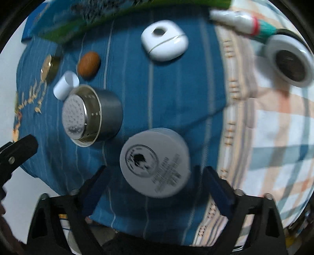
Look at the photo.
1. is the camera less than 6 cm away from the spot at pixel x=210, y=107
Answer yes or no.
No.
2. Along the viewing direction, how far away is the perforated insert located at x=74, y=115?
Depth: 11.5 cm.
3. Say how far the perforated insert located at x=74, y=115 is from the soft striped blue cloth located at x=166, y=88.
I get 12.5 cm.
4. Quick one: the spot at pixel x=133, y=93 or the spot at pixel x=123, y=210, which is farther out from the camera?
The spot at pixel x=123, y=210 is farther.
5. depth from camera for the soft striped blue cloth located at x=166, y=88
About 15.8 cm from the camera.
